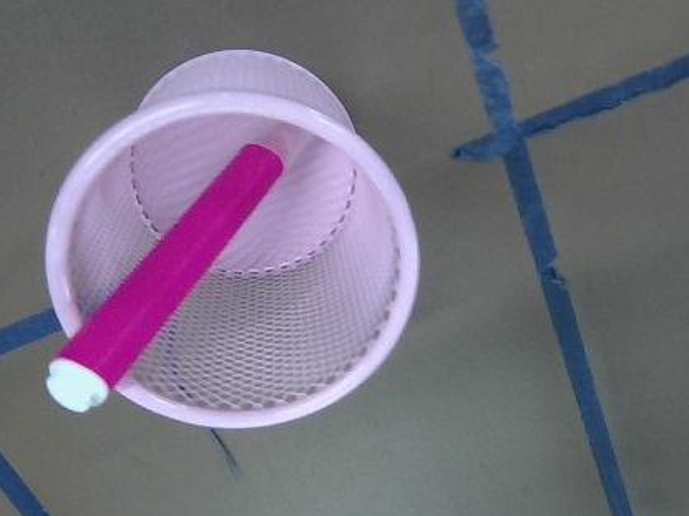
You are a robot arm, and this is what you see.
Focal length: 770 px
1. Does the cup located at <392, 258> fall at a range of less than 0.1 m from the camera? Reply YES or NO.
NO
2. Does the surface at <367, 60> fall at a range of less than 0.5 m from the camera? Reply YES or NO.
YES
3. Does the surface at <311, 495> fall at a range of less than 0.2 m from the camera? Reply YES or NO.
NO
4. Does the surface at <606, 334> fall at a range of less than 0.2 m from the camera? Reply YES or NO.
NO
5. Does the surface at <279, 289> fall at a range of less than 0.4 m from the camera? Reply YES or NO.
YES
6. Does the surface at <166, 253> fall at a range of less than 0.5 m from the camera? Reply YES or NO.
YES
